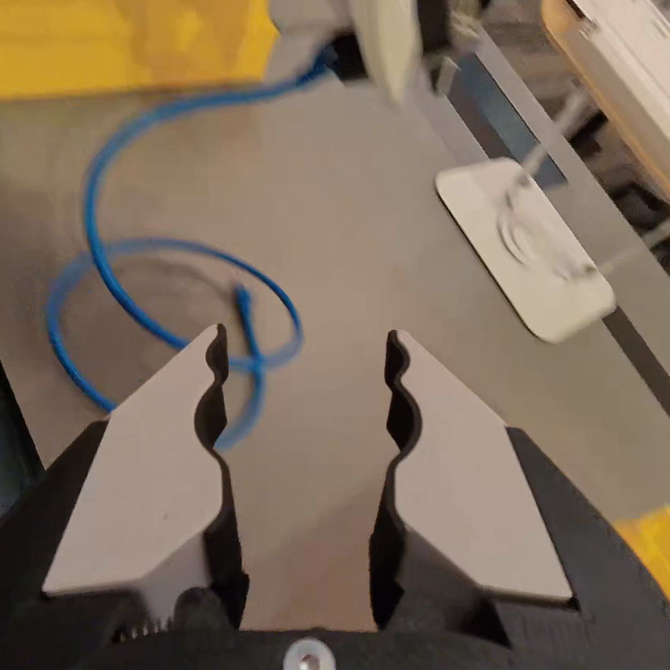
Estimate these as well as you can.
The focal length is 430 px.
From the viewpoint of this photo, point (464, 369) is 42 cm away.
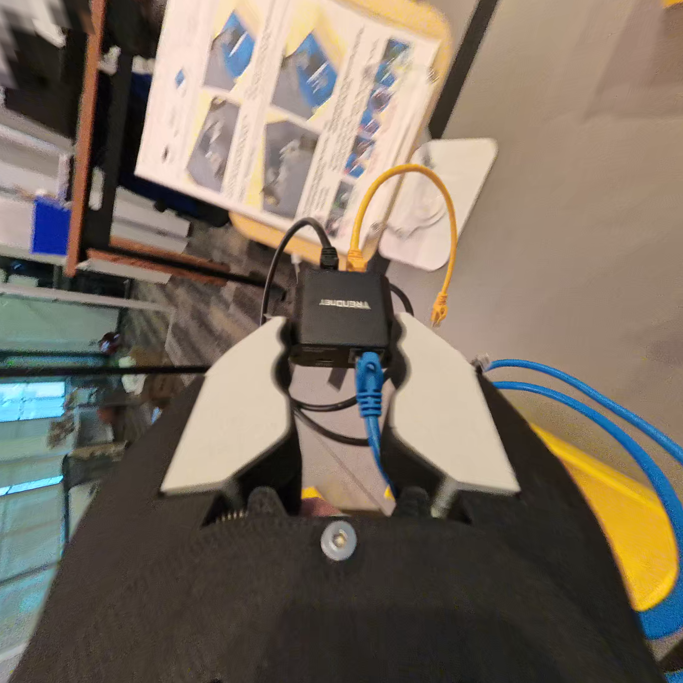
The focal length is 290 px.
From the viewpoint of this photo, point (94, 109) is 110 cm away.
